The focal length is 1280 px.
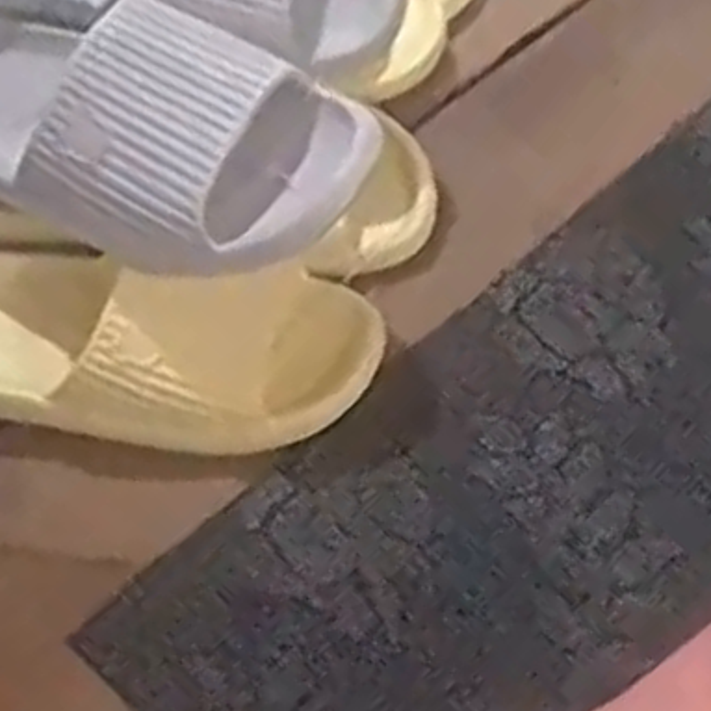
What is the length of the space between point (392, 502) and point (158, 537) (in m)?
0.11

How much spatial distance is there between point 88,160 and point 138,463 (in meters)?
0.14

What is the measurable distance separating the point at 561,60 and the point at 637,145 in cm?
8.0

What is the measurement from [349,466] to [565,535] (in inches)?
4.21

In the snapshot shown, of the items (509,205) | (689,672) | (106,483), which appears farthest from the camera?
(509,205)

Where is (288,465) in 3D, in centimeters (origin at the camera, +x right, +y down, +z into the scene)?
(-3.1, 5.2, 60.7)

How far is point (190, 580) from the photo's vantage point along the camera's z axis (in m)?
0.58

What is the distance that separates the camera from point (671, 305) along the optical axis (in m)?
0.64

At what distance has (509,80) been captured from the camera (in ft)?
2.48

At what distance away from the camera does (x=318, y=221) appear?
0.56 m

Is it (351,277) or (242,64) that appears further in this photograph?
(351,277)

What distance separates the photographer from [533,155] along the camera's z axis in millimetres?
722

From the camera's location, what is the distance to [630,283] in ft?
2.12

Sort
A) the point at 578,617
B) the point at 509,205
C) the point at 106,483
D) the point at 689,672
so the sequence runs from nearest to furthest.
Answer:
the point at 689,672 < the point at 578,617 < the point at 106,483 < the point at 509,205

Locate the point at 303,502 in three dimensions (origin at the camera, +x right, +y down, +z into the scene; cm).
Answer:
(-2.4, 6.8, 59.4)

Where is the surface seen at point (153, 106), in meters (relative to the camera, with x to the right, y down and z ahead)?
(-0.085, -0.106, 0.557)

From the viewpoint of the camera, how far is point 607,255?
0.66 metres

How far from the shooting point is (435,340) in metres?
0.64

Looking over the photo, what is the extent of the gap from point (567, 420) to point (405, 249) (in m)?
0.14

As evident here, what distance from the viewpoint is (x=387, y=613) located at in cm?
55.7

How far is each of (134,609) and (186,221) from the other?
6.82 inches

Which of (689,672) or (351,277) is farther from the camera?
(351,277)

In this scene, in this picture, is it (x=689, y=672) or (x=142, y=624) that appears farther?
(x=142, y=624)
